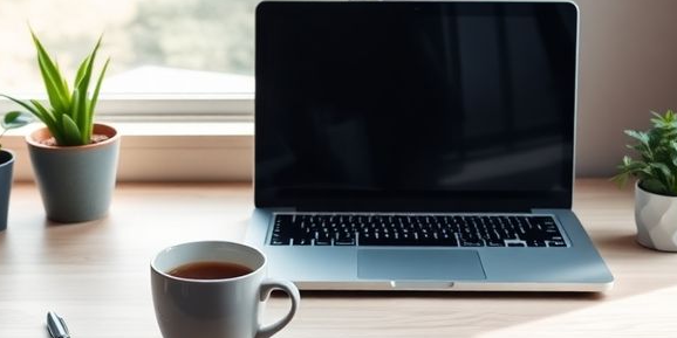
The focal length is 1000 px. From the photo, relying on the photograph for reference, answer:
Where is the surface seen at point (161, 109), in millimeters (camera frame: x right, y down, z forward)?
(-300, -101, 1682)

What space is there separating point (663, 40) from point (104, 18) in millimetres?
891

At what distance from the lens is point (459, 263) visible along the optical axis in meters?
1.19

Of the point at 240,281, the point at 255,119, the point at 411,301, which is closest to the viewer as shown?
the point at 240,281

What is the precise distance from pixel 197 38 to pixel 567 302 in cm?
81

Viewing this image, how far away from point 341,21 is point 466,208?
0.30 metres

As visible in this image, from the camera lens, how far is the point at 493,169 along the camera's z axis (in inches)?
53.0

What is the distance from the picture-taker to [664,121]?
1.30 metres

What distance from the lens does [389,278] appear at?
1147 millimetres

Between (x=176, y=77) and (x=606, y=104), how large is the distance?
0.70 meters

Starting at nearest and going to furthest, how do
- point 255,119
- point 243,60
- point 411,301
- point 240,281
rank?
point 240,281, point 411,301, point 255,119, point 243,60

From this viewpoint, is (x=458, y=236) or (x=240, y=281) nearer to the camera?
(x=240, y=281)

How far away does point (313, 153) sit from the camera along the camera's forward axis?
1.34m

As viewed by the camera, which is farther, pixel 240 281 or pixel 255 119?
pixel 255 119

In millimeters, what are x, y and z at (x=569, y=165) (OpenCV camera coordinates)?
(304, -5, 1347)

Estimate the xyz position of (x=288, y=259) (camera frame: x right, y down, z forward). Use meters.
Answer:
(-0.06, 0.11, 1.19)

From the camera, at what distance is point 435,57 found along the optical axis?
1.33 meters

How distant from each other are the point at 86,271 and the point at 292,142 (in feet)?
1.06

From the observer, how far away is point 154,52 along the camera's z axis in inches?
65.6

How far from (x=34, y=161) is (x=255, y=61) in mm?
335

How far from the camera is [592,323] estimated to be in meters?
1.08

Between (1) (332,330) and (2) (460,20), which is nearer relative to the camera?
(1) (332,330)

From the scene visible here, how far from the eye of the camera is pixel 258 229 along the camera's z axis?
1.29m
